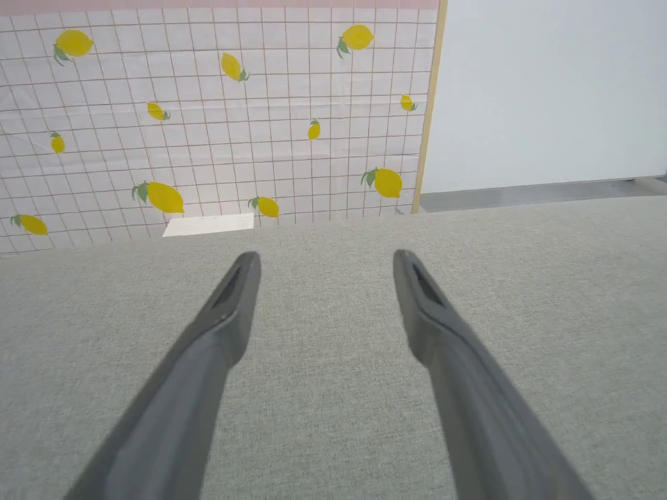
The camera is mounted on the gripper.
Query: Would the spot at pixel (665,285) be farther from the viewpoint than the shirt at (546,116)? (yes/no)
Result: no shirt visible
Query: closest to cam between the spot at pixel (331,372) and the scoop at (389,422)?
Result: not visible
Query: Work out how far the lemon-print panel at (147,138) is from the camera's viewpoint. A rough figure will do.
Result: 0.75 m
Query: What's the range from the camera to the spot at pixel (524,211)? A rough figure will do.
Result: 0.46 m
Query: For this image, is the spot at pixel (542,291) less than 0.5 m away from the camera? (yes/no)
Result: yes
